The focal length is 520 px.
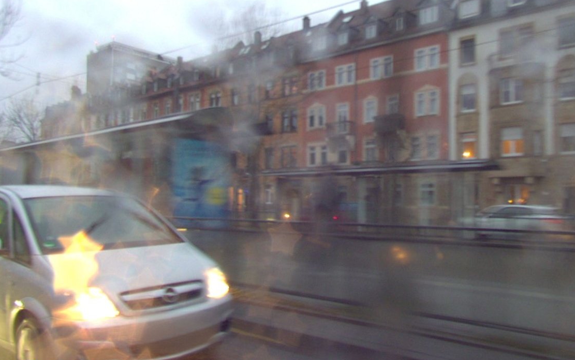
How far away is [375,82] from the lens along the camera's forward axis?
44.1 m

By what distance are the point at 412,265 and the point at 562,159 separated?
26.4 metres

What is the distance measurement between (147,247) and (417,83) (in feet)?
127

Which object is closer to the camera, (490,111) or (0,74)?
(0,74)

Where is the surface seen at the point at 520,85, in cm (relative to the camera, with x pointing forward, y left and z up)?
(3527, -1617, 636)

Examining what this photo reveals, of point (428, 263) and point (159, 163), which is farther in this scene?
point (428, 263)

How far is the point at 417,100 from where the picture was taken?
41182mm

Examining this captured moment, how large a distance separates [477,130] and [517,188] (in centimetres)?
502

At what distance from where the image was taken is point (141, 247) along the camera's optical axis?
5.36m

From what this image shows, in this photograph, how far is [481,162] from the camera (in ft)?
123

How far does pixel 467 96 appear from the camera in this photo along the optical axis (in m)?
38.5

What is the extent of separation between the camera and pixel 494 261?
13.4 metres

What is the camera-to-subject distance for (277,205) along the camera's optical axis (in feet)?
70.9

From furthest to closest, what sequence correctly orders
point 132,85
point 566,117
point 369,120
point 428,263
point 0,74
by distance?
point 369,120 > point 566,117 > point 132,85 > point 0,74 > point 428,263

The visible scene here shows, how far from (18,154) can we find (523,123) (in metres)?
30.9

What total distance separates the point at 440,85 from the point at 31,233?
122ft

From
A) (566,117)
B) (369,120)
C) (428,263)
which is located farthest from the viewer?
(369,120)

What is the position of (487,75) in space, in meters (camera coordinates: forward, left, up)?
(37.16, -14.59, 7.35)

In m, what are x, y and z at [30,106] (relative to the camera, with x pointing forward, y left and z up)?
(39.85, 19.36, 5.41)

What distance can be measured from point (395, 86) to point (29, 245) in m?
39.0

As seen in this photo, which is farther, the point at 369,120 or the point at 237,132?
the point at 369,120

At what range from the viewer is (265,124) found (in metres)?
8.75

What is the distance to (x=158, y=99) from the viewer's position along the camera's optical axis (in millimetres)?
66945
